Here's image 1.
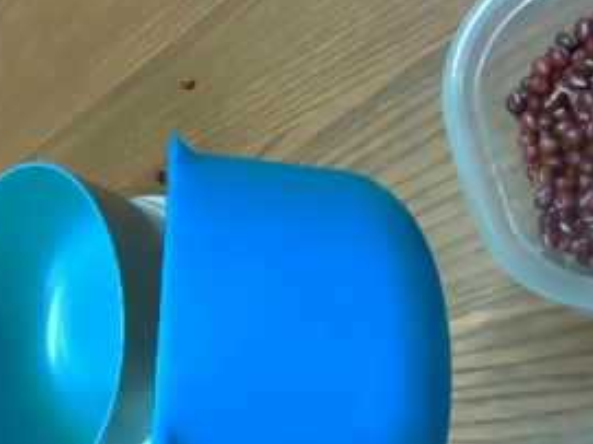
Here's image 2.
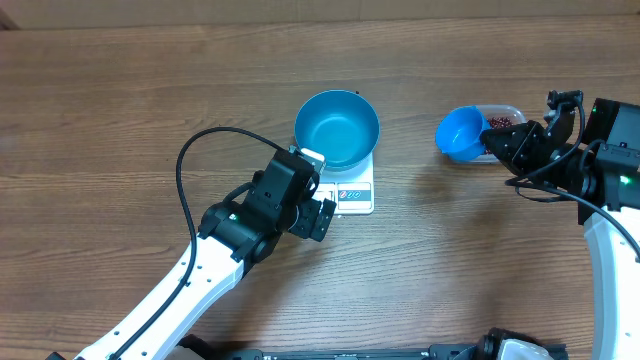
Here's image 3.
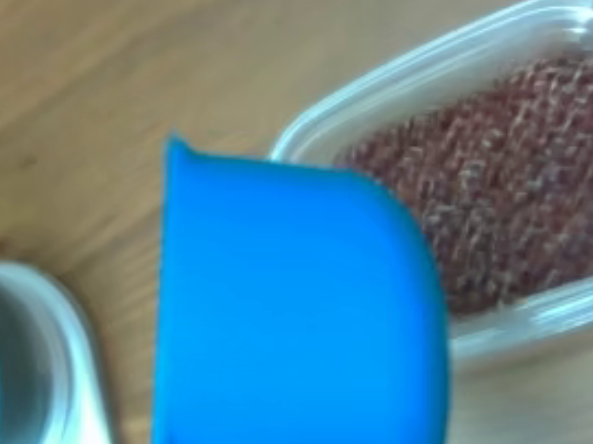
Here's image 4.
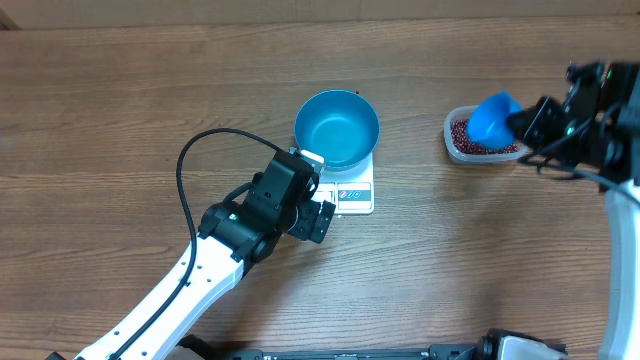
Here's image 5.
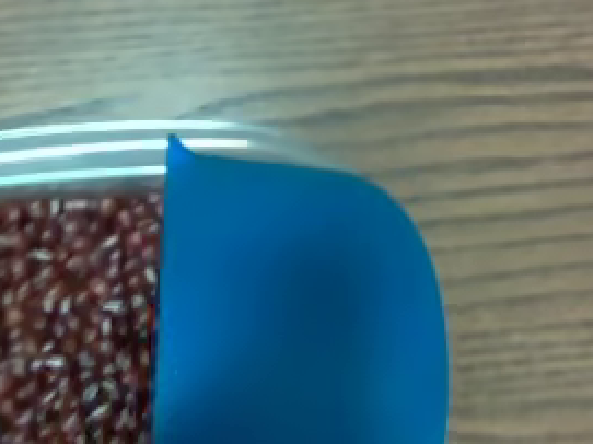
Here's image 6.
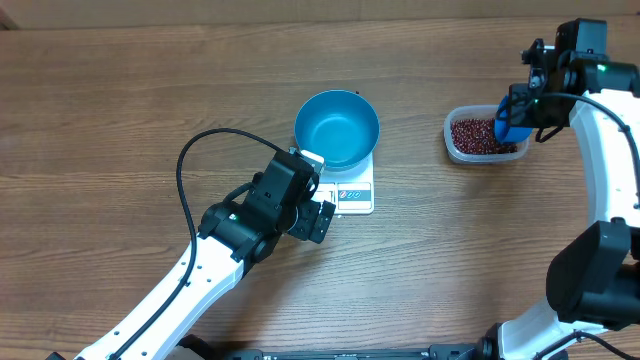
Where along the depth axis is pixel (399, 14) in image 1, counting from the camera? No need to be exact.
35 centimeters.
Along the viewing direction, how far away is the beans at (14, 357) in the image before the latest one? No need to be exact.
19 centimeters.
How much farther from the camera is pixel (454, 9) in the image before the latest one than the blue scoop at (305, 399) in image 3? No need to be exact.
17 centimeters.
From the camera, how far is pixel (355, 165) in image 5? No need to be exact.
26 centimeters.
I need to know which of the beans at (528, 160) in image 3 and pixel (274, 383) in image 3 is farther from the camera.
The beans at (528, 160) in image 3.
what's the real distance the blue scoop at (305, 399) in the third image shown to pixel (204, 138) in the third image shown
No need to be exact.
32 centimeters.
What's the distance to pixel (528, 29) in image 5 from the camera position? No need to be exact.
27 centimeters.
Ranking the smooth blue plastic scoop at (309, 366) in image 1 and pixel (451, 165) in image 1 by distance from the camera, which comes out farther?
Pixel (451, 165) in image 1.
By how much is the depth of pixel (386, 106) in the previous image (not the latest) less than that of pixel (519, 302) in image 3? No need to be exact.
5 centimeters.
